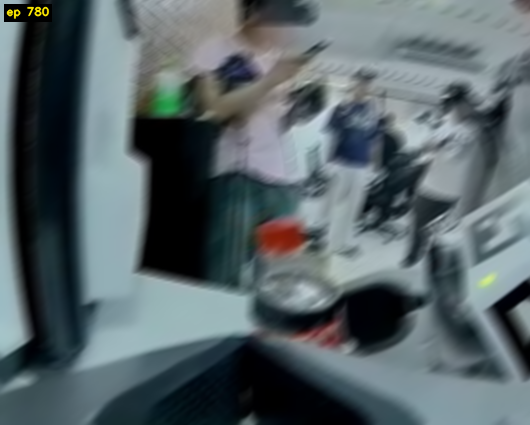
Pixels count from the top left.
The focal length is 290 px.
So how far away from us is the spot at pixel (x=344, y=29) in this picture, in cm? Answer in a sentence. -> It's 363.2 cm away.
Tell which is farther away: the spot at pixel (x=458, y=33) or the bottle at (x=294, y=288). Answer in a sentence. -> The spot at pixel (x=458, y=33) is the farther one.
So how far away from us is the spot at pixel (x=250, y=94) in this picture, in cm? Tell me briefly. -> Estimated at 91.2 cm.
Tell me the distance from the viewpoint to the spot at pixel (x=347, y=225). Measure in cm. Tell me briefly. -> Close to 283.6 cm.
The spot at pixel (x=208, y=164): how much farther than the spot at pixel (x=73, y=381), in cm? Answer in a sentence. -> I'd say 60.9 cm.
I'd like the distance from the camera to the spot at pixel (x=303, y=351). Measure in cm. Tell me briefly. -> Roughly 9.9 cm.
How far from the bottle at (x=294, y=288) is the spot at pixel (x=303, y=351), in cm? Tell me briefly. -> Roughly 6.7 cm.
